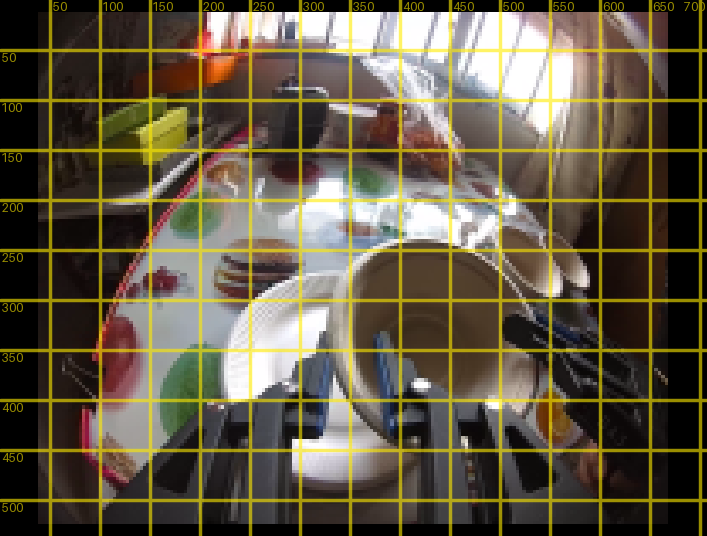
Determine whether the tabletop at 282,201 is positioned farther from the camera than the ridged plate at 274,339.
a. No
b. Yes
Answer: b
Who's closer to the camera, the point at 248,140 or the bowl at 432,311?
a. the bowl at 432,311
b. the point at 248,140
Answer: a
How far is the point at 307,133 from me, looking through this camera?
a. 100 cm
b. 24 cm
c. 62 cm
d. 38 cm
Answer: d
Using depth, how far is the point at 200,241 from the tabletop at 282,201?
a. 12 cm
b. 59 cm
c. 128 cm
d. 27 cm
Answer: a
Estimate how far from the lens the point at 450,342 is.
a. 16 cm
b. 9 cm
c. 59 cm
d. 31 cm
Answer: a
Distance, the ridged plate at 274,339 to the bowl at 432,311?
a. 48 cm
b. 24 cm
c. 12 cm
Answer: c
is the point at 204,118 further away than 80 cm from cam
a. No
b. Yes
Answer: a
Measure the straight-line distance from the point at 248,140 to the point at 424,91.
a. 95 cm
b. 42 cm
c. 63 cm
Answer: b
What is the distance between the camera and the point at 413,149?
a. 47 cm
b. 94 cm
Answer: a
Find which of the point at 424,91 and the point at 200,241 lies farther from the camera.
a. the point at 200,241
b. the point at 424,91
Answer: b
